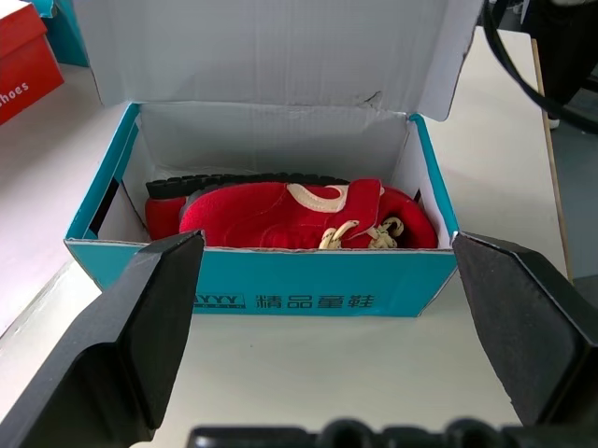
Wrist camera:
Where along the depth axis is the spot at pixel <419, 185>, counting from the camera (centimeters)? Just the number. 26.4
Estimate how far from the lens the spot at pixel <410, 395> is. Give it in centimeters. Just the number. 23.2
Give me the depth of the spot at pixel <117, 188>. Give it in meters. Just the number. 0.248
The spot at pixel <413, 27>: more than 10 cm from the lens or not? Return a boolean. True
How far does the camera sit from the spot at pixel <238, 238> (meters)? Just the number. 0.237
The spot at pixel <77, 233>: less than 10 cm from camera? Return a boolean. False
